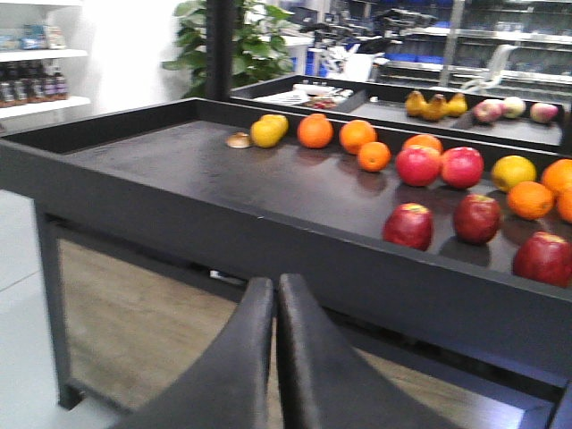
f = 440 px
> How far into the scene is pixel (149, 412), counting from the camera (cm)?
7.2
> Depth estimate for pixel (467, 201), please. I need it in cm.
73.9
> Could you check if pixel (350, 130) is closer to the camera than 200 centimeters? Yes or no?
Yes.
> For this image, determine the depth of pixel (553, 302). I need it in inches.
19.4
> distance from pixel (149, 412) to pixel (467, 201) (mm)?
748
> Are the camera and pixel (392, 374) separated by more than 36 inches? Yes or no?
No.
